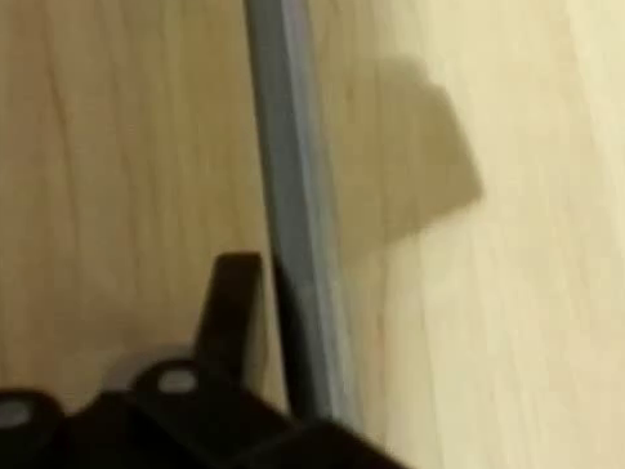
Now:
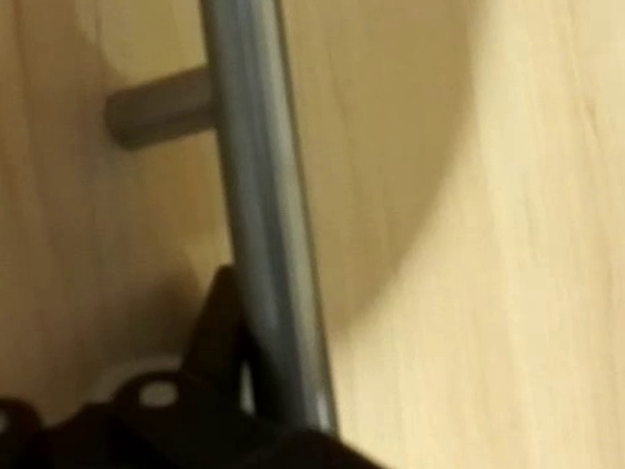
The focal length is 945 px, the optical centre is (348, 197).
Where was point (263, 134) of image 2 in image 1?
moved
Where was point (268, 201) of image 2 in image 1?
moved
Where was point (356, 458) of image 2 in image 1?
on the gripper
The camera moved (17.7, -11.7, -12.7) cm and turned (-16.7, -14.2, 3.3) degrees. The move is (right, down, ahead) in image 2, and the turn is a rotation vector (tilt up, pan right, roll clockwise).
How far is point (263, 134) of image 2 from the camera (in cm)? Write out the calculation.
In image 1: it moved, so can't triangulate
Estimated depth ≈ 13.4 cm
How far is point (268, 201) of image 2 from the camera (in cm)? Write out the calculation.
In image 1: it moved, so can't triangulate
Estimated depth ≈ 13.4 cm
